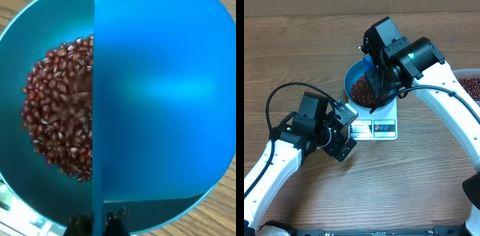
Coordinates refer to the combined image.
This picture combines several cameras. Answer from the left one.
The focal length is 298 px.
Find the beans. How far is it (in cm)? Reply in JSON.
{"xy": [58, 109], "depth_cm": 22.9}
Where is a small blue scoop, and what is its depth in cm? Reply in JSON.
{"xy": [170, 96], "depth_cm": 8.8}
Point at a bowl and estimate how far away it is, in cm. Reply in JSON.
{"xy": [2, 59], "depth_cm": 19.5}
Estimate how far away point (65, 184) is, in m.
0.23
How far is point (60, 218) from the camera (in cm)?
19.3
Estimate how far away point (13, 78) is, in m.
0.21
